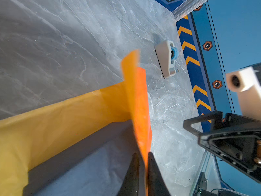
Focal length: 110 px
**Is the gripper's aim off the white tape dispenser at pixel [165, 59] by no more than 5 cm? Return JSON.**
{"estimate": false}

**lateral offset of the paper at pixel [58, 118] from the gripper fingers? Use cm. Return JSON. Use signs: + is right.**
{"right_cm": -12.4}

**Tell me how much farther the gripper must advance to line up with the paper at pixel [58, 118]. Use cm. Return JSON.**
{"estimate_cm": 7.2}

